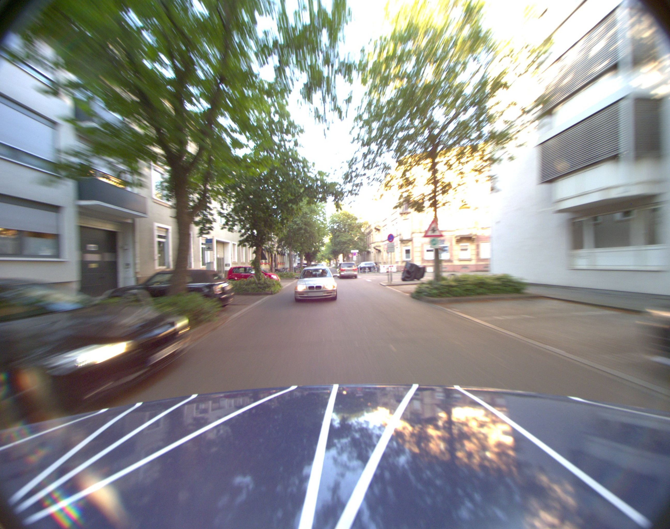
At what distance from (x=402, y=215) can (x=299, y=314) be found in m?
26.8

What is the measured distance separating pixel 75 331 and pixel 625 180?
13058 mm

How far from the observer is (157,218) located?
13415 mm

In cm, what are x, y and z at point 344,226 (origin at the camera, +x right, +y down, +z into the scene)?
(177, -882, 5105)

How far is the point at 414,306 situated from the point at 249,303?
6.82 meters

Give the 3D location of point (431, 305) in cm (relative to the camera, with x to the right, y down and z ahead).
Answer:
(354, 146, 880)

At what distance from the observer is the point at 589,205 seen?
26.6 ft

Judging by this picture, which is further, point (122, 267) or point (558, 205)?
point (122, 267)

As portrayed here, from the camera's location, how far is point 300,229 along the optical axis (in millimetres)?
24693

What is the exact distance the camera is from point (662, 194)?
7.13m

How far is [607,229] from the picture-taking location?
10.9 metres

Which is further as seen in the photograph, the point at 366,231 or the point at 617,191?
the point at 366,231

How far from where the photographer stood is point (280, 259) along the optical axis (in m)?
49.8

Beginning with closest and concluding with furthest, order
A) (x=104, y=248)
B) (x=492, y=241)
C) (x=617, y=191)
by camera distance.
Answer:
(x=617, y=191)
(x=104, y=248)
(x=492, y=241)

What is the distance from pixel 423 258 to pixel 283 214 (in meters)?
21.5

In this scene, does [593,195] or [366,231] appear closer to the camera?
[593,195]

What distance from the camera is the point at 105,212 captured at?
981 centimetres

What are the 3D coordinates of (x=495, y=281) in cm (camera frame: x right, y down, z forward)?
(655, 58, 967)

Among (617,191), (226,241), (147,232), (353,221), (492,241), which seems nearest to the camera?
(617,191)

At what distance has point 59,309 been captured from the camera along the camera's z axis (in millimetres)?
3618

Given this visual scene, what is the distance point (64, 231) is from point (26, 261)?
1487mm

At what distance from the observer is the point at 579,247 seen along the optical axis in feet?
35.6

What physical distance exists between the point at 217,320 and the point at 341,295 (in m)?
6.30
